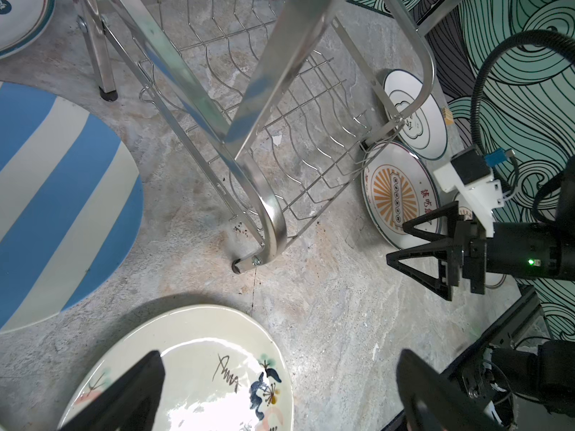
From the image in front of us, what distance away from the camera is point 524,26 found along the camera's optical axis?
0.58m

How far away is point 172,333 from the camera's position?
22.1 cm

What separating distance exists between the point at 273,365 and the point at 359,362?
13.7 centimetres

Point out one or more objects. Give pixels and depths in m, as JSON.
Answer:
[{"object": "cream plate", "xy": [201, 358], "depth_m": 0.234}, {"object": "white bracket", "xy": [470, 186], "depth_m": 0.271}]

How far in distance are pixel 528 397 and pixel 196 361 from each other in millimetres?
519

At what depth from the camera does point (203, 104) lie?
14.3cm

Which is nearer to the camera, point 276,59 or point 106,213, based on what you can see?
point 276,59

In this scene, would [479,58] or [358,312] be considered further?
[479,58]

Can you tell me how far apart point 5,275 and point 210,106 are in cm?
21.1

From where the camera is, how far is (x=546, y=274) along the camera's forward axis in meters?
0.26

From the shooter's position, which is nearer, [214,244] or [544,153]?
[214,244]

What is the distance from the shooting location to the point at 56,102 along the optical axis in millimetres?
227

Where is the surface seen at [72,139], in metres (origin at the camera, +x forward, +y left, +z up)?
(0.229, 0.208, 0.069)

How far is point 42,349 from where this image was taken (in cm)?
18.7

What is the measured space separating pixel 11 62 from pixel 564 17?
92.4 cm

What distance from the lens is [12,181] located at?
0.659ft

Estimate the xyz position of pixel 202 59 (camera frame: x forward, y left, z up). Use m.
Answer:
(0.329, 0.116, 0.196)

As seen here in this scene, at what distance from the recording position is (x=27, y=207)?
0.661 feet
